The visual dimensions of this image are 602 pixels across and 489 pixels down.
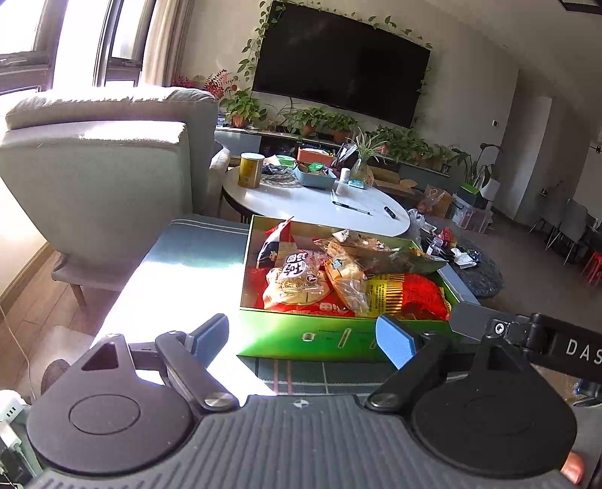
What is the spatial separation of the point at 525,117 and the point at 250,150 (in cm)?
378.2

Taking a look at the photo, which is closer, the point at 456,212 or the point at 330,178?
the point at 330,178

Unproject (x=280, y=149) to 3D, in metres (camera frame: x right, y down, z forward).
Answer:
(-0.179, -0.854, 2.256)

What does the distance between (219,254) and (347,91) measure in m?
2.35

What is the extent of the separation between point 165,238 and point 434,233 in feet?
3.68

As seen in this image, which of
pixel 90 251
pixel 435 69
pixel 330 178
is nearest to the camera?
pixel 90 251

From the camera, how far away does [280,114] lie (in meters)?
2.26

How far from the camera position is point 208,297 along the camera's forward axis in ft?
1.10

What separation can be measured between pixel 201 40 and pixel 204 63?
0.780ft

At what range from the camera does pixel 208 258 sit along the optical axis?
1.331ft

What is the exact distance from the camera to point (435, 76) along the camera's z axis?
7.236ft

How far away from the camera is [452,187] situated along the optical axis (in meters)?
2.67

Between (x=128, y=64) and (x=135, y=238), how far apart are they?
170.2 cm

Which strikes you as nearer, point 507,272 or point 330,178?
point 330,178

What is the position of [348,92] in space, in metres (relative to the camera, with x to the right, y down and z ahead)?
(0.419, -1.425, 2.214)

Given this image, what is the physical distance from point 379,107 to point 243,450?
2771 mm

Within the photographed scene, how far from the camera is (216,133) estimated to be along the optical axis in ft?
6.83

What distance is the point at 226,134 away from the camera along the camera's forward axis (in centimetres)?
208.9

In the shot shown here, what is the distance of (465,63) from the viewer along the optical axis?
2.13 m

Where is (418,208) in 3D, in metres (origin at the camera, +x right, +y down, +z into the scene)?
(1.112, -0.412, 2.500)

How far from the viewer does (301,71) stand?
2062 mm

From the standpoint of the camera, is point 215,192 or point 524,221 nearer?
point 215,192

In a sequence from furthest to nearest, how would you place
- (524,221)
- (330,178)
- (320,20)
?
(524,221)
(320,20)
(330,178)
